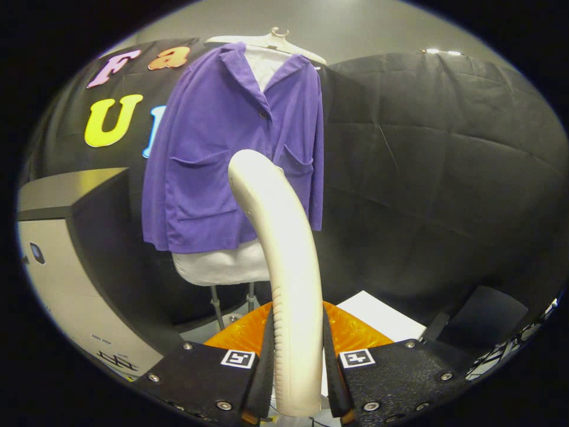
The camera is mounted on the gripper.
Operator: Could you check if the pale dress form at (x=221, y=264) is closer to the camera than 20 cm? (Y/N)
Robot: N
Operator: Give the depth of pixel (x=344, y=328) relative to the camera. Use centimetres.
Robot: 9.1 cm
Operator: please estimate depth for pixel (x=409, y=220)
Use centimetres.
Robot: 59.5 cm
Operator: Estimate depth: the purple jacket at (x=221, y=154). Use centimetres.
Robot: 35.3 cm
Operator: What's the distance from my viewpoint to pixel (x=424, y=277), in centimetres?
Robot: 53.7 cm
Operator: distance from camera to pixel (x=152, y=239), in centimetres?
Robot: 34.9 cm
